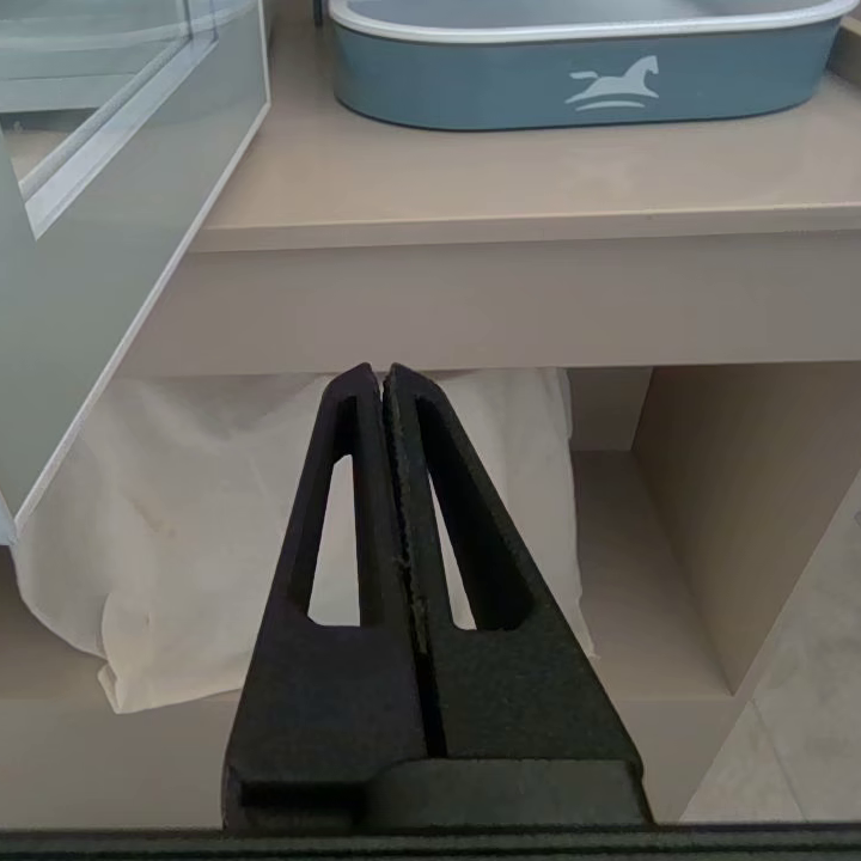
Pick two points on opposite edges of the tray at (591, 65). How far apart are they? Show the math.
Real size ≈ 31.1 cm
Opposite edges: (334, 65), (826, 65)
Apparent size = 826 − 334 = 492 px
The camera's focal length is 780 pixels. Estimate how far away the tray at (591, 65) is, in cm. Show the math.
Distance = focal length × real size ÷ apparent size = 780 × 31.1 ÷ 492 = 49.3 cm
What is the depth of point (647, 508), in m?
0.88
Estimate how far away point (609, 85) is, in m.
0.47
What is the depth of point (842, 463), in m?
0.56
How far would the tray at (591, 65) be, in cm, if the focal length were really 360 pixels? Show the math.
Distance = focal length × real size ÷ apparent size = 360 × 31.1 ÷ 492 = 22.8 cm
